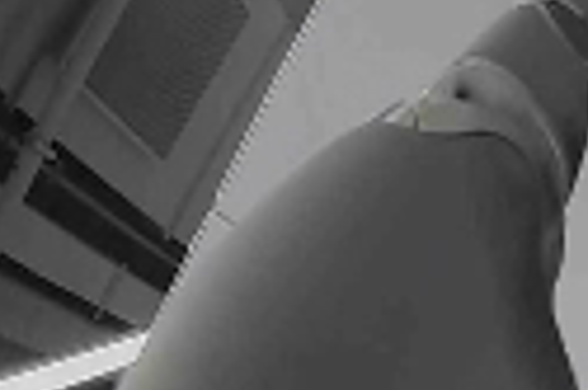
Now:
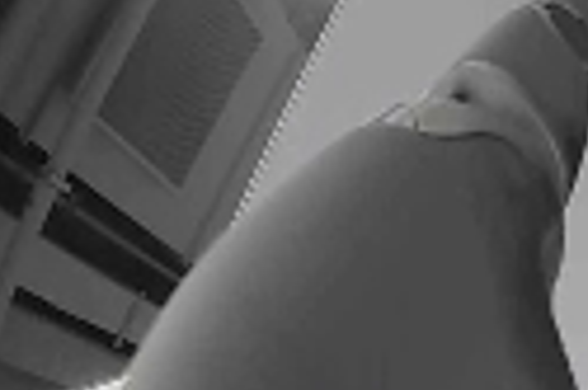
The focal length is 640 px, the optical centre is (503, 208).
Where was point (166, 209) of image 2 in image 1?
[150, 180]
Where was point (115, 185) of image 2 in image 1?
[99, 155]
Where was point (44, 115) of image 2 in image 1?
[31, 81]
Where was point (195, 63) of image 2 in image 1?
[182, 37]
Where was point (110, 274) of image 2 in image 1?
[92, 244]
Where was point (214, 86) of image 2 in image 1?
[200, 61]
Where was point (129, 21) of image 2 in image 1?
out of view
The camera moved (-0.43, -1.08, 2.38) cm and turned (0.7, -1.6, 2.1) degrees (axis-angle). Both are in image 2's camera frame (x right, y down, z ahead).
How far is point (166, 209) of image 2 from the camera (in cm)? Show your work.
Match in image 1: (150, 180)
Lens distortion: too large to triangulate
Depth ≈ 301.2 cm
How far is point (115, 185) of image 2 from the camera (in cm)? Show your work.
Match in image 1: (99, 155)
Lens distortion: too large to triangulate
Depth ≈ 267.4 cm
